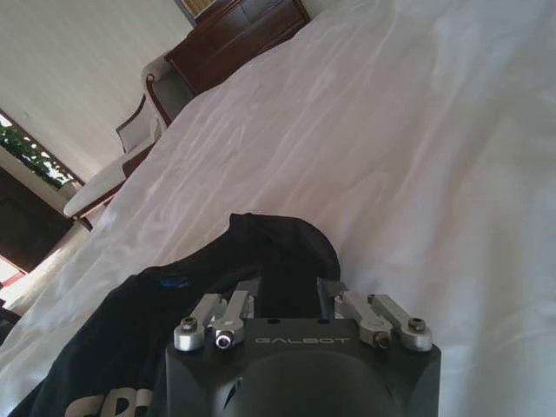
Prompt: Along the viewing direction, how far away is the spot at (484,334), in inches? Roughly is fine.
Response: about 7 in

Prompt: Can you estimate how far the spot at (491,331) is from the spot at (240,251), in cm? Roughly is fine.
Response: about 24 cm

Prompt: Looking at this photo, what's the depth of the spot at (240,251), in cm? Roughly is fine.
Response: about 37 cm

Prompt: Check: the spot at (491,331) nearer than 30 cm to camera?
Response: yes

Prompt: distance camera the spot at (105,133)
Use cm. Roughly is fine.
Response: about 368 cm

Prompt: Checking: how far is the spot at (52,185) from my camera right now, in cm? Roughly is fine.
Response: about 478 cm

